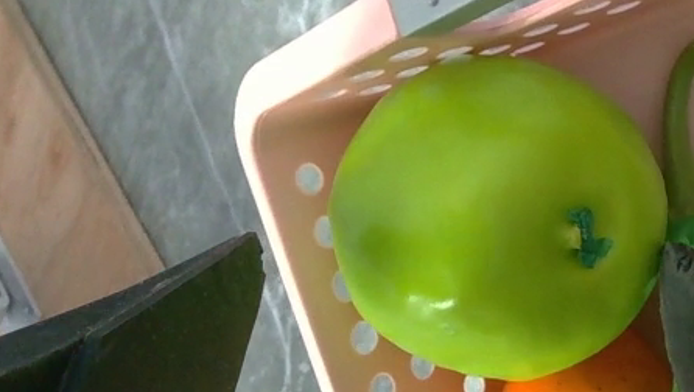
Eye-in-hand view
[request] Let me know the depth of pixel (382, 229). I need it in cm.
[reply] 13.7 cm
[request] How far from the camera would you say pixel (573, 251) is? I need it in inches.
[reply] 4.9 in
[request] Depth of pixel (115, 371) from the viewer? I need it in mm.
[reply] 100 mm
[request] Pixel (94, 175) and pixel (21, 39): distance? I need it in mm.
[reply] 98 mm
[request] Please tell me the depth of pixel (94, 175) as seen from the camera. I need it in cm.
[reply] 42.7 cm
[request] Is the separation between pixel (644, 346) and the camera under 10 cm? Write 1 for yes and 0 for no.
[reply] 0
